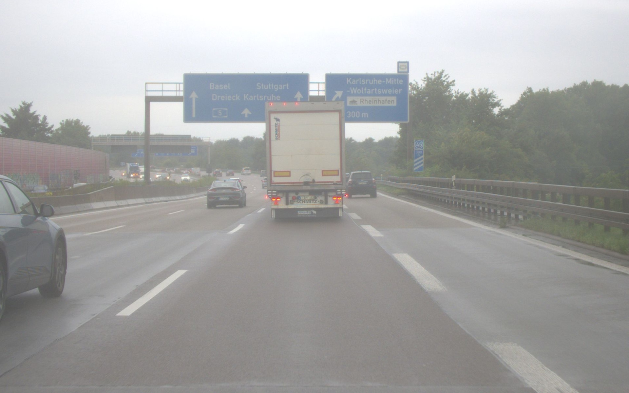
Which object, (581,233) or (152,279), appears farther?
(581,233)

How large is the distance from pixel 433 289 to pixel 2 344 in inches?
271

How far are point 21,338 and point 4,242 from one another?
1.12 meters

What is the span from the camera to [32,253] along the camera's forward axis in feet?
40.5

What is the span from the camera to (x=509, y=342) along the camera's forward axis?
10.5m

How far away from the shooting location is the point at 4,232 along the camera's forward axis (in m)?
11.5

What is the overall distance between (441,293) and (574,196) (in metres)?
13.9

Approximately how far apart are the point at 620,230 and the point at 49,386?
17866 mm

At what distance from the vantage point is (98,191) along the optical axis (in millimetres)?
61045

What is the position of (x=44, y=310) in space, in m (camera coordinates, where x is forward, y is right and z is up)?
(12.99, -3.11, -1.36)

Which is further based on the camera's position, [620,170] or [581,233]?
[620,170]

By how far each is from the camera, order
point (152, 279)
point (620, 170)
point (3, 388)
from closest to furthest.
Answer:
1. point (3, 388)
2. point (152, 279)
3. point (620, 170)

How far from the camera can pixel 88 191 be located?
54624 millimetres

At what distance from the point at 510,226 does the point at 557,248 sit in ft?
26.5

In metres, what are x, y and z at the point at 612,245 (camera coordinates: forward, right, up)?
(21.95, 5.86, -1.02)

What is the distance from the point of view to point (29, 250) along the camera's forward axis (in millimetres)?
12537

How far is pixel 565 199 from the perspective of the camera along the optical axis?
29178 mm

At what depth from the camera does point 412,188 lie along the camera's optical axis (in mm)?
72244

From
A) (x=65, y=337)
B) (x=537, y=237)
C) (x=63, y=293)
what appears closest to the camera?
(x=65, y=337)

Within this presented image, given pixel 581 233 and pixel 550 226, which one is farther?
pixel 550 226

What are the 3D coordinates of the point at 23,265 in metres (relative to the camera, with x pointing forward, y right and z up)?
(11.95, -3.08, -0.77)

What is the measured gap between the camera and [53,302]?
1403 cm

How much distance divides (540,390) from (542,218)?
75.1 feet
